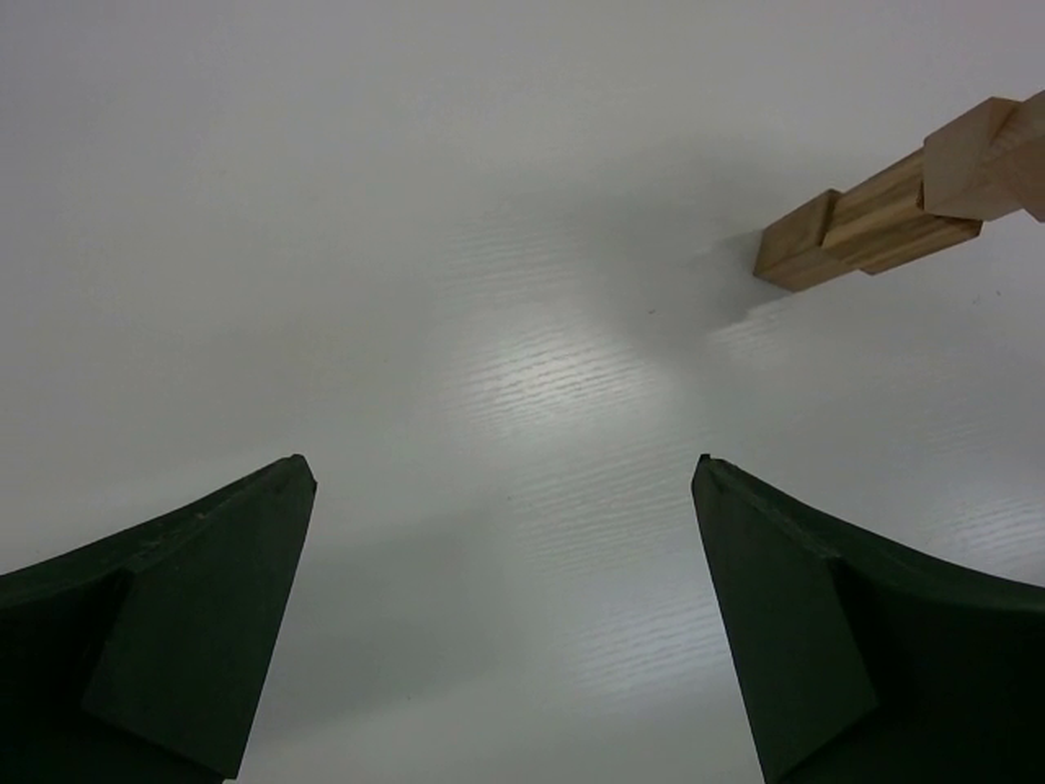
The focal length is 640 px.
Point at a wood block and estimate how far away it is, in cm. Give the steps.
Location: (792, 262)
Endpoints: (793, 212), (804, 288)
Size in the image = √((804 - 793)² + (288 - 212)²) = 77 px
Actual size ≈ 4.1 cm
Depth = focal length · actual size / size in the image = 640 · 4.1 / 77 = 34.1 cm
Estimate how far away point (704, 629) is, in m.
0.33
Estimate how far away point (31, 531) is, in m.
0.28
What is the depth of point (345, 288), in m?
0.31
